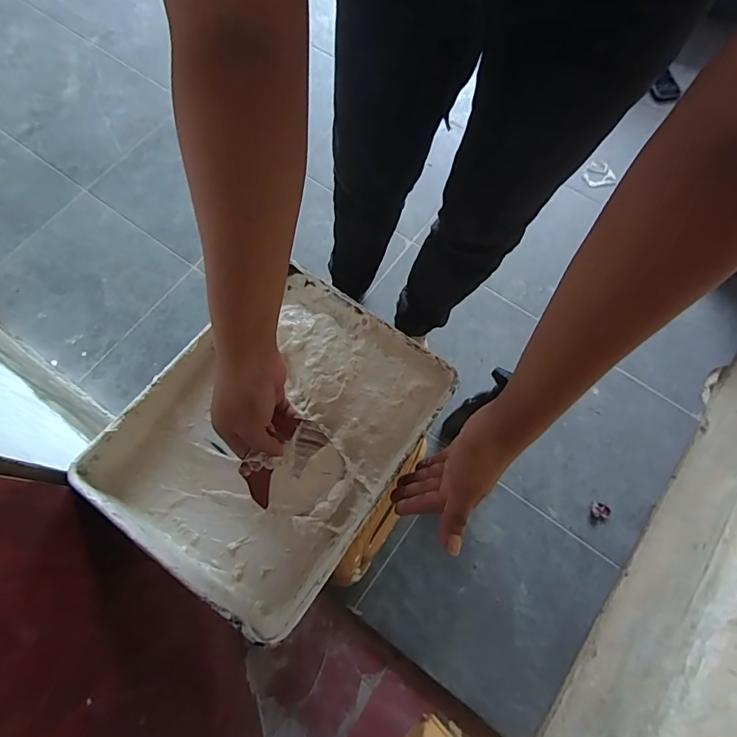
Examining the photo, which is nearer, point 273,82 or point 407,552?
point 273,82

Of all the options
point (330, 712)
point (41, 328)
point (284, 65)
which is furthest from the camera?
point (41, 328)

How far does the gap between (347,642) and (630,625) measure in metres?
0.572

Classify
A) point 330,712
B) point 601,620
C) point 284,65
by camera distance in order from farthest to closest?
point 601,620 → point 330,712 → point 284,65

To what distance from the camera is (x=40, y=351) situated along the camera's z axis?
38.83 inches

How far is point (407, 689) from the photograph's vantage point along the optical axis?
838 mm

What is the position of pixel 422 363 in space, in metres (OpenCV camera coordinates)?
(0.062, -0.004, 0.536)

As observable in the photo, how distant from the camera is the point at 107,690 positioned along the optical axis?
38.5 cm

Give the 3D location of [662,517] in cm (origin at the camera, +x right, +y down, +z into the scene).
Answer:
(63.2, 32.7, 99.5)

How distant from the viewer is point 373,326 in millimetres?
553

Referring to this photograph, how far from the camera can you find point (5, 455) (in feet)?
1.222

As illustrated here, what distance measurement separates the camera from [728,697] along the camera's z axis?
72.7 cm

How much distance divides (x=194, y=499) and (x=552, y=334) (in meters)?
0.413

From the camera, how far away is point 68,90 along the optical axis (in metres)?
1.271

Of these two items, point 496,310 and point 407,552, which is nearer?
point 407,552

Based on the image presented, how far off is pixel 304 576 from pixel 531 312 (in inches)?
33.98

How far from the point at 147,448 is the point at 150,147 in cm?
103.4

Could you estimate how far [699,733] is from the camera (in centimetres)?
72.5

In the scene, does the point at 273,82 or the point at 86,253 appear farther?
the point at 86,253

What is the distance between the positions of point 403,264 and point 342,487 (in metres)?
0.810

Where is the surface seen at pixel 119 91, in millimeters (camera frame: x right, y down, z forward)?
(-699, -767, 1268)

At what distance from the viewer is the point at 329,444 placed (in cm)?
46.8

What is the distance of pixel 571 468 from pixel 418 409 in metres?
0.658
